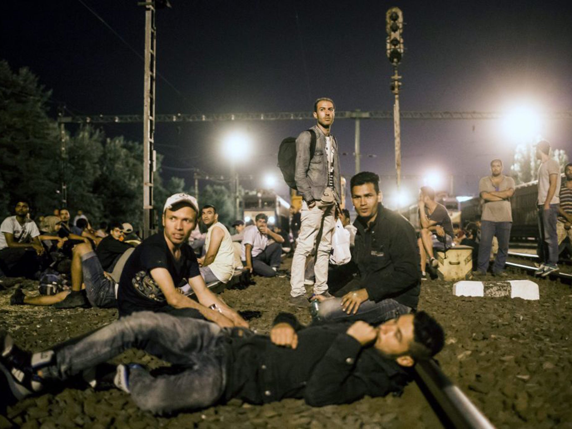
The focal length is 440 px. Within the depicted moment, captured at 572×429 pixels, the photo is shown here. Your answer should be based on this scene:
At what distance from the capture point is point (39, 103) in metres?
40.6

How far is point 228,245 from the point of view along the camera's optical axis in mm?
7742

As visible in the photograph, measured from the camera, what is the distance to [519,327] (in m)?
5.15

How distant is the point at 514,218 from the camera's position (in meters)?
29.5

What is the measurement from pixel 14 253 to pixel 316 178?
7841 millimetres

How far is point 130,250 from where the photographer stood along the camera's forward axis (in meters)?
6.65

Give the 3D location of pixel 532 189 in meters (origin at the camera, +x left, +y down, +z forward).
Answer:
(-15.02, -1.50, 26.98)

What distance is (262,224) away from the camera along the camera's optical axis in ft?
38.0

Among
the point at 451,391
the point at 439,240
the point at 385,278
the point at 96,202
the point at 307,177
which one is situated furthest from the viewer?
the point at 96,202

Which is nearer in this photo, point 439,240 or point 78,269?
point 78,269

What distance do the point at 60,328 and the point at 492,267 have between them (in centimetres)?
946

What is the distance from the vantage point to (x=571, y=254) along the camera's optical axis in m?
12.8

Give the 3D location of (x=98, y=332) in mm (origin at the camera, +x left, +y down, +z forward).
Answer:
(1298, 820, 3072)

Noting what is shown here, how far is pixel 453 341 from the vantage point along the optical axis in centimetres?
449

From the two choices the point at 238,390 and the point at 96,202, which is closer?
the point at 238,390

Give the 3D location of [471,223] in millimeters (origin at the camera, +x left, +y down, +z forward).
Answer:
(-6866, 326, 16453)

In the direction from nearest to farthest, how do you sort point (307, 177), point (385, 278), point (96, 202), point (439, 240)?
1. point (385, 278)
2. point (307, 177)
3. point (439, 240)
4. point (96, 202)

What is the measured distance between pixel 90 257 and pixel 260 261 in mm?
6024

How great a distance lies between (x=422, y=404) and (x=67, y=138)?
57274mm

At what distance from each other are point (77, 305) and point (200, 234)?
31.6 ft

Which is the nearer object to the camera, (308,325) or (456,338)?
(308,325)

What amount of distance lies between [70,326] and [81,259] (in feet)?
3.36

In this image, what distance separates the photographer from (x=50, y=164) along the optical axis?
4166 centimetres
